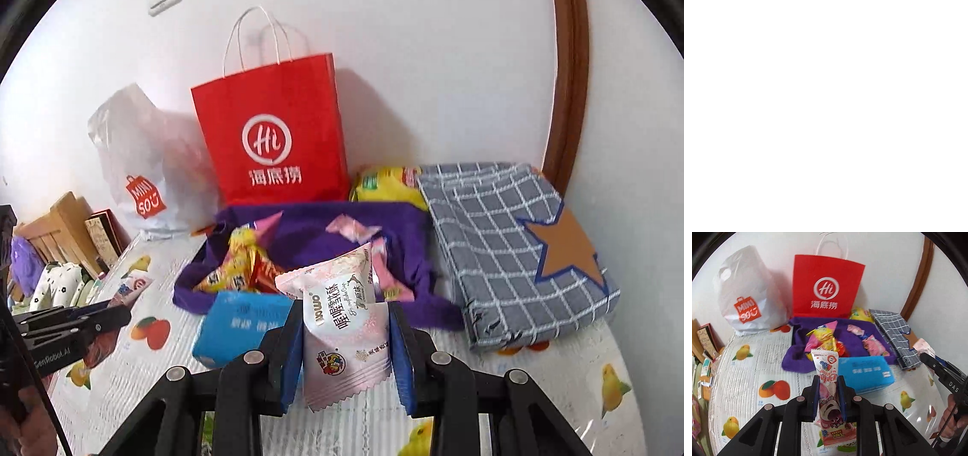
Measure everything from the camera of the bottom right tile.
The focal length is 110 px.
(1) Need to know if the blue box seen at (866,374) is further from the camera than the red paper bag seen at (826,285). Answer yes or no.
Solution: no
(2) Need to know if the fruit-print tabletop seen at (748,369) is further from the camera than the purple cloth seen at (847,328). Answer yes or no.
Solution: no
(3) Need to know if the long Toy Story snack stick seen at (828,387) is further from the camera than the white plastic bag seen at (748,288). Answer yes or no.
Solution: no
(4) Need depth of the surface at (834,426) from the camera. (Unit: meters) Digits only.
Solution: 0.081
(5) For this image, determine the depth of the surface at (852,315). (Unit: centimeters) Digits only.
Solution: 42.9
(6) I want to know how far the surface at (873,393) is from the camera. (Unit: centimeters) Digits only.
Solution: 25.2
